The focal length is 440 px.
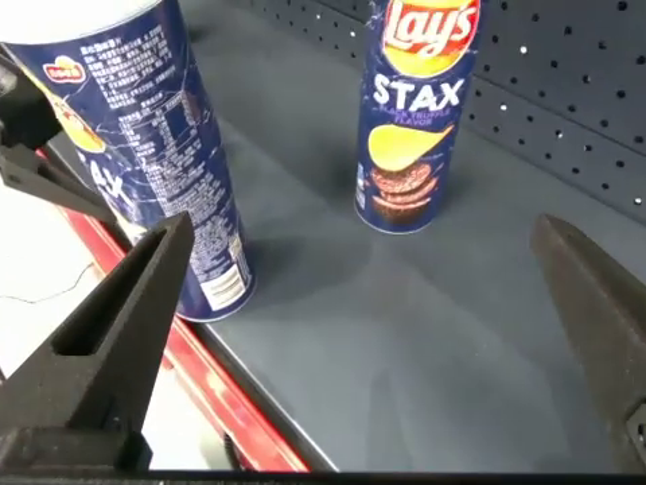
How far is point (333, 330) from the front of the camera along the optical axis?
28.2 centimetres

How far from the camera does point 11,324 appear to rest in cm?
135.1

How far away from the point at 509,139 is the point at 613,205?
3.71 inches

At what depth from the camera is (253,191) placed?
0.359 metres

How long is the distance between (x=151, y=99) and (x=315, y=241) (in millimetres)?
190

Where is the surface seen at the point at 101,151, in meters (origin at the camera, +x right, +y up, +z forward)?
(-0.081, 0.033, 0.162)

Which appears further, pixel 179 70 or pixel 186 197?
pixel 186 197

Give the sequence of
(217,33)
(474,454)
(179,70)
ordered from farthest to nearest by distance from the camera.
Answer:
1. (217,33)
2. (474,454)
3. (179,70)

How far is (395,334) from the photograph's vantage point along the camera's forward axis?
27.8cm

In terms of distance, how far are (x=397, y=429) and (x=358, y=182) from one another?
165 mm

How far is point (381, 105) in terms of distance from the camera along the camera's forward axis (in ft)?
0.807

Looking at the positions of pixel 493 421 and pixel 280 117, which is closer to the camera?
pixel 493 421

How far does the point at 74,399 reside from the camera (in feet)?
0.221

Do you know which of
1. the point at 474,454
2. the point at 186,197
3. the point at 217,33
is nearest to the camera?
the point at 186,197

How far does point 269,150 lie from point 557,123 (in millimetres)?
232

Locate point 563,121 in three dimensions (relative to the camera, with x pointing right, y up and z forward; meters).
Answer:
(0.181, 0.091, 0.331)

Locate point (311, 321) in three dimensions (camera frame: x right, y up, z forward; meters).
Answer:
(-0.008, -0.051, 0.286)

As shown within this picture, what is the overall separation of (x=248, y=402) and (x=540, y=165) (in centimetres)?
29.2

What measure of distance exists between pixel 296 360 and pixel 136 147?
0.527ft

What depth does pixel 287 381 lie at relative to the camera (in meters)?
0.262

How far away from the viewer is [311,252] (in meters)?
0.321

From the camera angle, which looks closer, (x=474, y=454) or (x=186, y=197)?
(x=186, y=197)

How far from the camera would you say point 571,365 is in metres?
0.263
